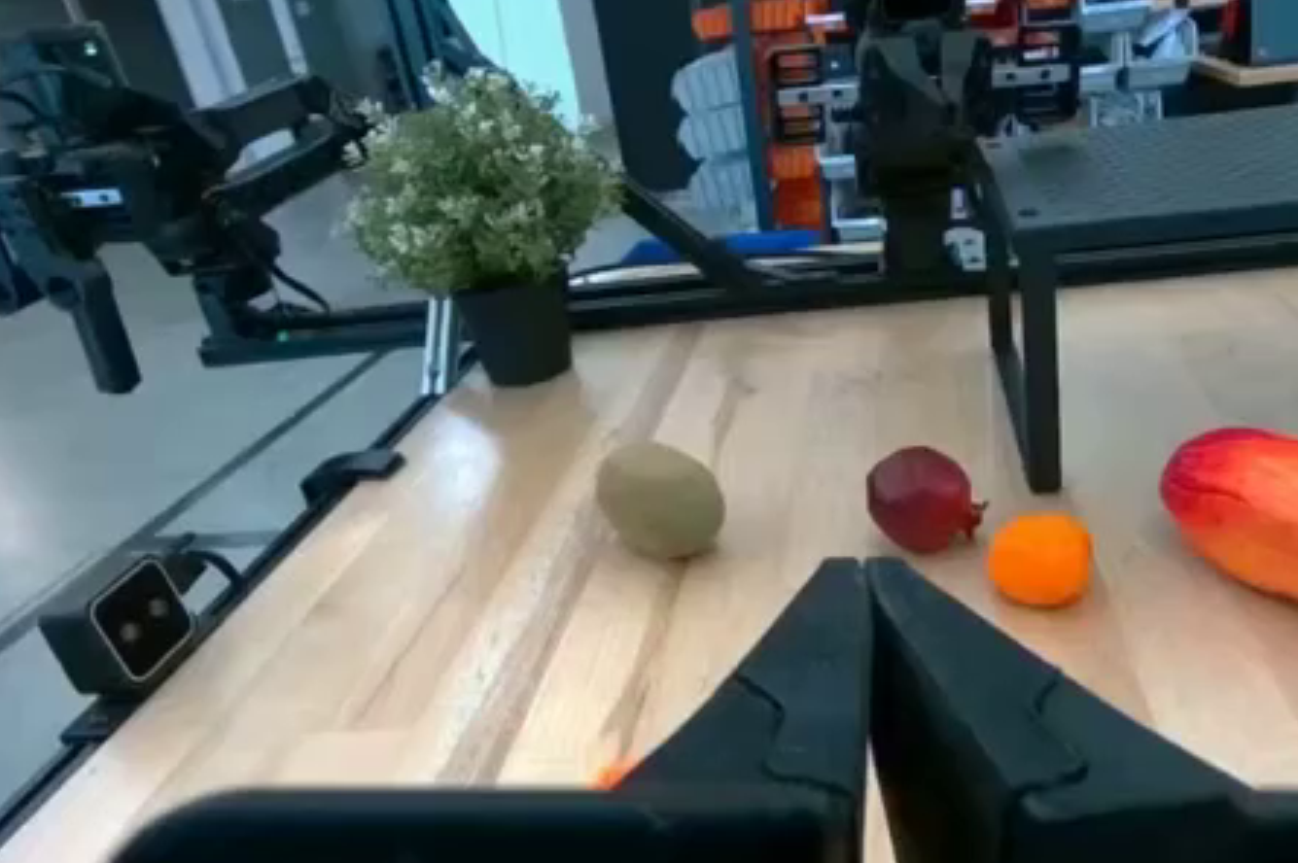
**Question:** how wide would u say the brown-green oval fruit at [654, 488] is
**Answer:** 0.065 m.

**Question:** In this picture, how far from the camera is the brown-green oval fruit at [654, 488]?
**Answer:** 0.445 m.

